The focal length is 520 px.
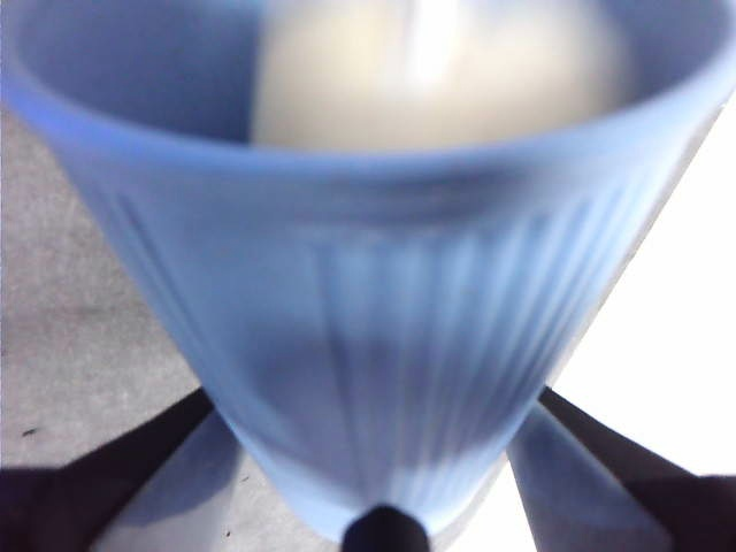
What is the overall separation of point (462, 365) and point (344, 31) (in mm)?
85

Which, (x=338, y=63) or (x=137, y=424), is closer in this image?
(x=338, y=63)

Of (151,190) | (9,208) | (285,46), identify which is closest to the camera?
(151,190)

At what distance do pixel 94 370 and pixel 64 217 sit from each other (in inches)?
2.68

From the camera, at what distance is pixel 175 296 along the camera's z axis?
2.93 inches

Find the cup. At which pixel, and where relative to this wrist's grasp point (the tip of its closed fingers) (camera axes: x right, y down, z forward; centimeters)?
[380,299], offset (0.0, -2.3, -6.7)

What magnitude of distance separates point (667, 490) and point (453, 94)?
88 mm

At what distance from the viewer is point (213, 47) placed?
0.338ft

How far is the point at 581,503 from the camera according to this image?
0.297 ft

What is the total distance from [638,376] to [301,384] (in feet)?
2.252

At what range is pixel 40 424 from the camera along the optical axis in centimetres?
19.7

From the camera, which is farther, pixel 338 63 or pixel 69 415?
pixel 69 415

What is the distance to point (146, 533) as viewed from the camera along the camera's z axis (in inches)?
3.13

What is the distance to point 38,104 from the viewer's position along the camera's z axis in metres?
0.070

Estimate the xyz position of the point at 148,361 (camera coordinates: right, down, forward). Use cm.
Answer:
(-9.5, 3.6, 21.6)

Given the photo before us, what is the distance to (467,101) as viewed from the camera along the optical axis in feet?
0.384

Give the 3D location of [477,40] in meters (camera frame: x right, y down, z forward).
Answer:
(0.022, -0.051, 0.113)

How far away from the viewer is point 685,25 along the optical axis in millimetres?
81
